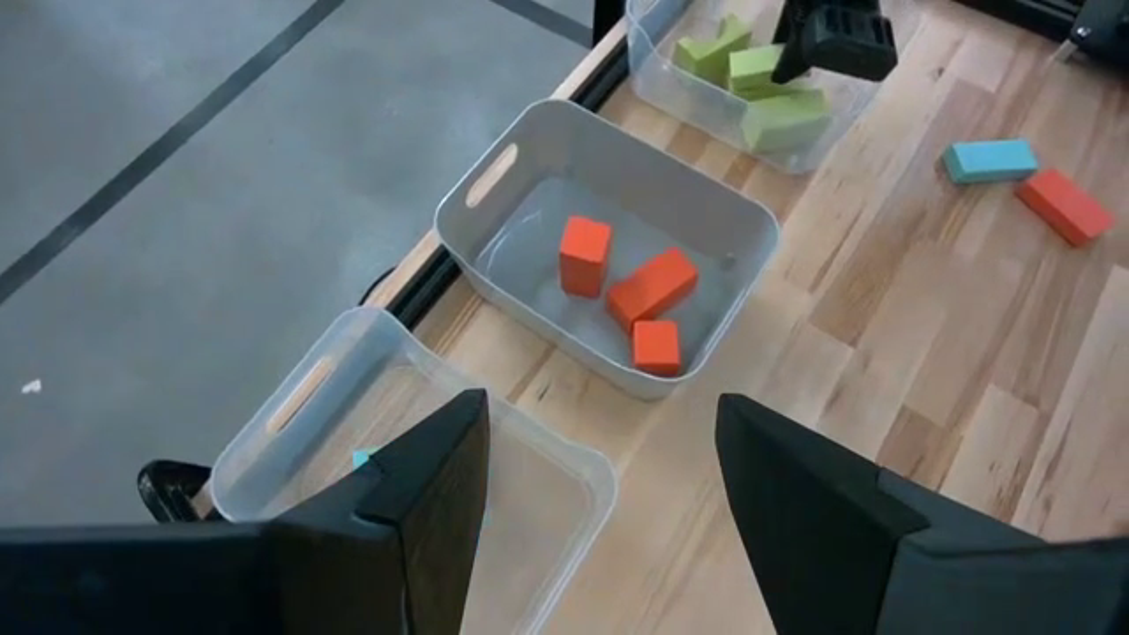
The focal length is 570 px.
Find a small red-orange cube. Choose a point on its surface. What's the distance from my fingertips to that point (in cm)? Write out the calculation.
Where the fingertips would meet: at (621, 422), depth ≈ 11.0 cm
Small red-orange cube: at (586, 240), depth ≈ 37.6 cm
Ahead = object depth - fingertip depth = 37.6 - 11.0 = 26.6 cm
Right of the fingertips ≈ 0.2 cm
Down from the fingertips ≈ -7.3 cm
Distance = √(ahead² + right² + down²) = √(26.6² + 0.2² + (-7.3)²) = 27.6 cm
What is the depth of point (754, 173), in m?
0.463
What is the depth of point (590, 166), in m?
0.439
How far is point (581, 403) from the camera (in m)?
0.398
